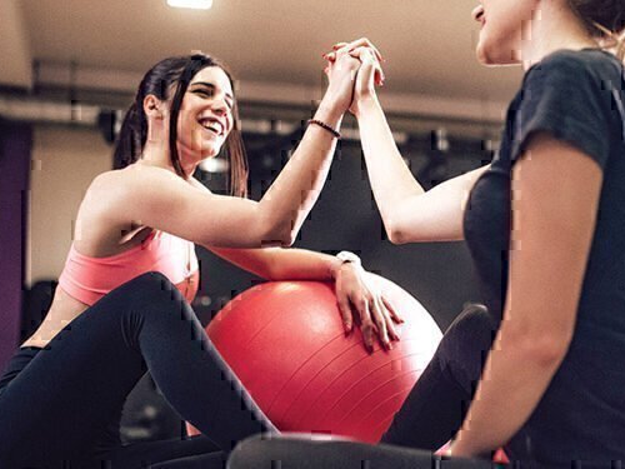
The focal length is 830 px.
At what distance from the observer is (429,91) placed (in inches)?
325

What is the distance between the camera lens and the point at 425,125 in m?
8.51

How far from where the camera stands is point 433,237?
4.52ft

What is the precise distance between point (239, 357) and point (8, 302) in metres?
6.45

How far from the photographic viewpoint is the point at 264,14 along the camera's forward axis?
647 cm

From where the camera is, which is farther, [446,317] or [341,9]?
[446,317]

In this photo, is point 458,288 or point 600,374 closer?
point 600,374

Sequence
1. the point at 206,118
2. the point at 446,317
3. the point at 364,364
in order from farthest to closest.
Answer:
the point at 446,317 → the point at 206,118 → the point at 364,364

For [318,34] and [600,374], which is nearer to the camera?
[600,374]

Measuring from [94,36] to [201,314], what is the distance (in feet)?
8.10

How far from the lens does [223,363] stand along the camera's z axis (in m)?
1.50

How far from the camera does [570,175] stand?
84cm

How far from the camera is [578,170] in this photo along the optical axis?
2.77 feet

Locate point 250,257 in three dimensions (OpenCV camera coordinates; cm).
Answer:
(-15, 6, 209)

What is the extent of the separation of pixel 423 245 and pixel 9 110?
388 centimetres

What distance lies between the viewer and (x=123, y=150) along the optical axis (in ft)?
7.07

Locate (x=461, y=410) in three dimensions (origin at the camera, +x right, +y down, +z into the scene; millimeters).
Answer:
(262, 310, 1454)

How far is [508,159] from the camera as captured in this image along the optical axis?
36.6 inches

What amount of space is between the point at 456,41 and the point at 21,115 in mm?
3869

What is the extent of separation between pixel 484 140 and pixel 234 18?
3035 millimetres

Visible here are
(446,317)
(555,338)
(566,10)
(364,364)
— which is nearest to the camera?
(555,338)

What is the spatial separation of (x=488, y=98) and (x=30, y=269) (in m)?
4.77

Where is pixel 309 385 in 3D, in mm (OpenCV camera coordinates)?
(-6, 311, 1717)
